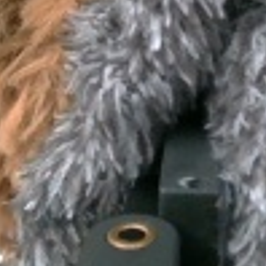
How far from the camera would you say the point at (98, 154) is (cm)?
It's about 8.6 centimeters away.

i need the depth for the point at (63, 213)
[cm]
Estimated at 8.8 centimeters.

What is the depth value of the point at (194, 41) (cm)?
That's 8.4 centimeters.

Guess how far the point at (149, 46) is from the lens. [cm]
Maybe 8.4 centimeters.

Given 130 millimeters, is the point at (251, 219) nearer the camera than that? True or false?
true

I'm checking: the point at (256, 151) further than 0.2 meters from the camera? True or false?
false

